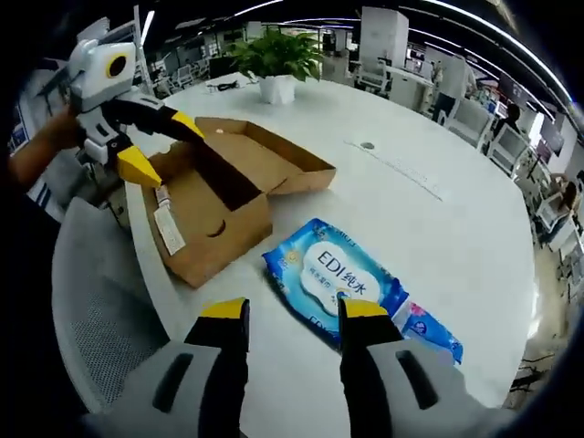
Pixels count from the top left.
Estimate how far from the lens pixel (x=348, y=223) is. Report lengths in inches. roughly 12.6 in
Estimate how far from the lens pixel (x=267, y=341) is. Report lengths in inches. roughly 8.2 in
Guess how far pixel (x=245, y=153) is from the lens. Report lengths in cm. roughly 36.0 cm
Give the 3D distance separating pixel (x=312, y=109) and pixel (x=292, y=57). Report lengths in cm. roughly 22.9 cm
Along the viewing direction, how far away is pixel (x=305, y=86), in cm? roughly 89.1 cm
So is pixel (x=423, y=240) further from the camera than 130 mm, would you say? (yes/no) yes
